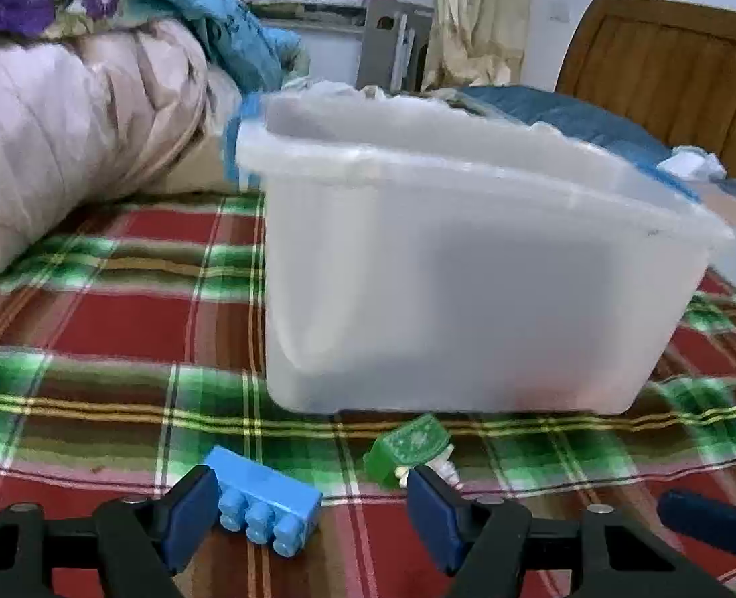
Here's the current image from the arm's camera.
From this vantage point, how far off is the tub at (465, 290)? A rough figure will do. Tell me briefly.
223 mm.

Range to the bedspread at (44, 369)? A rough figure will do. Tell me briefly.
About 234 mm.

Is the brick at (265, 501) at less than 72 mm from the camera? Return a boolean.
False

